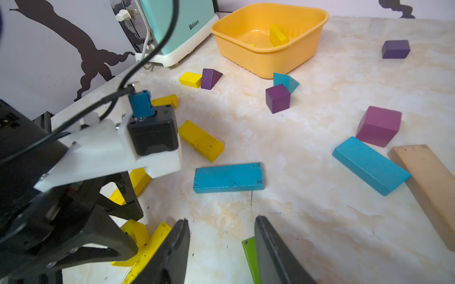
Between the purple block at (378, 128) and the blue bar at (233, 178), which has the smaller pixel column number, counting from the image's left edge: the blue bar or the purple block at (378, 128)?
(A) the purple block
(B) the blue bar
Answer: (B) the blue bar
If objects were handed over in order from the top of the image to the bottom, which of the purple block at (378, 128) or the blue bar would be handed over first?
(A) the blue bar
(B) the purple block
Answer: (B) the purple block
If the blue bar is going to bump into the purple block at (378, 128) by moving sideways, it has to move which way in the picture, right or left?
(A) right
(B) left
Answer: (A) right
